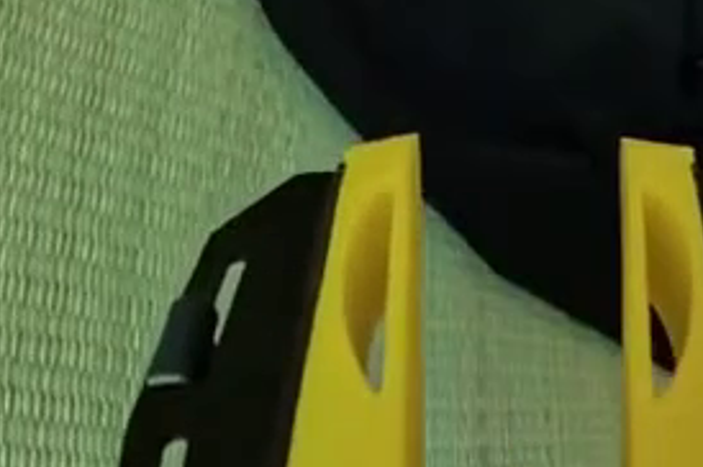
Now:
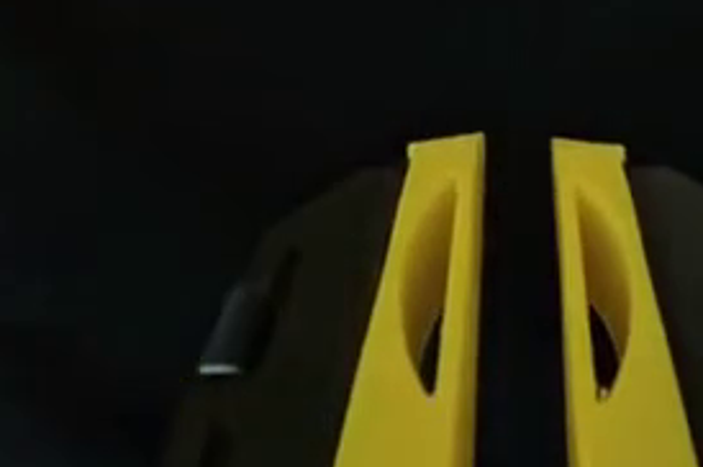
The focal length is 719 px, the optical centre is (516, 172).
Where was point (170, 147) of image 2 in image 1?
out of view
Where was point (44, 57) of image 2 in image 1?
out of view
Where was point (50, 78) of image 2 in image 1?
out of view
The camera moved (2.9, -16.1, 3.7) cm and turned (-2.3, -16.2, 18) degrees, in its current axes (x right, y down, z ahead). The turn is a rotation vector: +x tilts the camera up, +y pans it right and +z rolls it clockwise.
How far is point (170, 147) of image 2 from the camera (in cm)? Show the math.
Match in image 1: out of view, so can't triangulate
Depth by eye ~ 23.9 cm
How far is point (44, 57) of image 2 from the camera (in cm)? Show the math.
Match in image 1: out of view, so can't triangulate
Depth by eye ~ 22.5 cm
